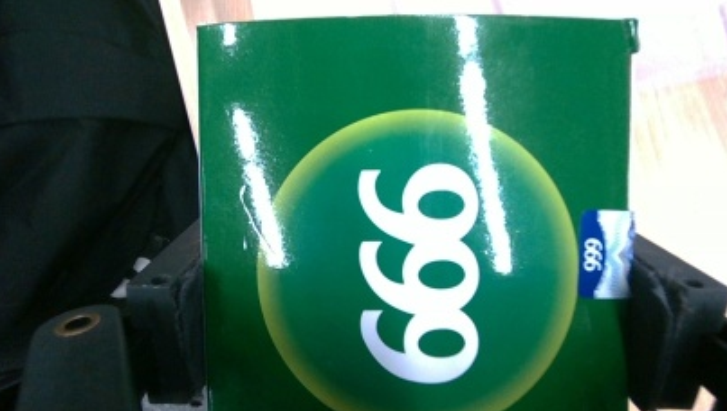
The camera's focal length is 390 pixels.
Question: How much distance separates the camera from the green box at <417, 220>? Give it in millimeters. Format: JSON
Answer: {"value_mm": 68}

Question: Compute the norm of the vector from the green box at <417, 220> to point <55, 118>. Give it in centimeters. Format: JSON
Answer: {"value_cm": 28.6}

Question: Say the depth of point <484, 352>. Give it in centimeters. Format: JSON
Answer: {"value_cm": 6.9}

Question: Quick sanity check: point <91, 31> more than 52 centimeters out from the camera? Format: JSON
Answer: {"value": false}

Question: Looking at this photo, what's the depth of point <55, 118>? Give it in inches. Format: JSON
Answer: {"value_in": 10.0}

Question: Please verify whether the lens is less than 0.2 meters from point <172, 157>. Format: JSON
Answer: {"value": false}

